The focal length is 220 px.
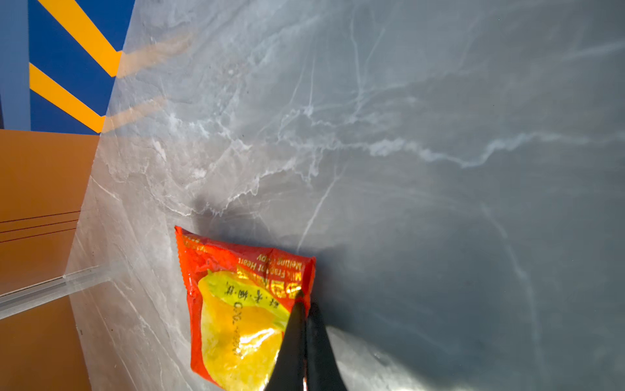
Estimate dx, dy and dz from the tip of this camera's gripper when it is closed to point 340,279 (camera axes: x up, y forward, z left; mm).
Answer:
(17, -6, -14)

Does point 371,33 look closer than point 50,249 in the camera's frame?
Yes

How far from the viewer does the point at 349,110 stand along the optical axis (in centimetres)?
7.9

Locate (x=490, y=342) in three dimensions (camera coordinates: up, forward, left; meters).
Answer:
(-0.041, 0.063, -0.053)

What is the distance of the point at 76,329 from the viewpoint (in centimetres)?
58.6

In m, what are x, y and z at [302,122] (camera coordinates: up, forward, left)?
(0.027, 0.091, 0.001)

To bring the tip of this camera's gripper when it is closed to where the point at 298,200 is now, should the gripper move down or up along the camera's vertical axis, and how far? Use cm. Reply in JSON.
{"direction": "up", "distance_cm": 4.7}

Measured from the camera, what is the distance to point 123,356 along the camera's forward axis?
317 mm

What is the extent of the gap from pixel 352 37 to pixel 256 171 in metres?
0.067

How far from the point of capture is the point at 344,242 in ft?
0.282

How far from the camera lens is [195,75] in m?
0.132

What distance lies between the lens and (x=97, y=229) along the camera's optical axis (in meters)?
0.320

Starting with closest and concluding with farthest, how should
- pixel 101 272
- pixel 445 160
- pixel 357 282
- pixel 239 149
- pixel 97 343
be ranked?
1. pixel 445 160
2. pixel 357 282
3. pixel 239 149
4. pixel 101 272
5. pixel 97 343

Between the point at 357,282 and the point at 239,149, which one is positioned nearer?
the point at 357,282

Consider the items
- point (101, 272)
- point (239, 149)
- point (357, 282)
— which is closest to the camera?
point (357, 282)

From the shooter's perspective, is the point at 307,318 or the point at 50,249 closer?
the point at 307,318

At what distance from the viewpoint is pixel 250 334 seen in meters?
0.100

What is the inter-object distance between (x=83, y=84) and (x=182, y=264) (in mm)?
202

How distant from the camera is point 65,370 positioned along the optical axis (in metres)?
0.550

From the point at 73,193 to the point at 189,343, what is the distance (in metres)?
0.309

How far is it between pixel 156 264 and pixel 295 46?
0.694ft

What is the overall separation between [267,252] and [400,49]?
0.293 ft

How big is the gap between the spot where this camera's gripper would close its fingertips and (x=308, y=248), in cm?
2.7

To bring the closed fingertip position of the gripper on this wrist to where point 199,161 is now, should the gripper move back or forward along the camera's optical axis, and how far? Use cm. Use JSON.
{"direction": "forward", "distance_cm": 4.4}

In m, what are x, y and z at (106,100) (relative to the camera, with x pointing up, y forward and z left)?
(0.086, 0.223, 0.204)

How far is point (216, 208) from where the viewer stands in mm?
135

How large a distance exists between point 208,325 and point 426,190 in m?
0.118
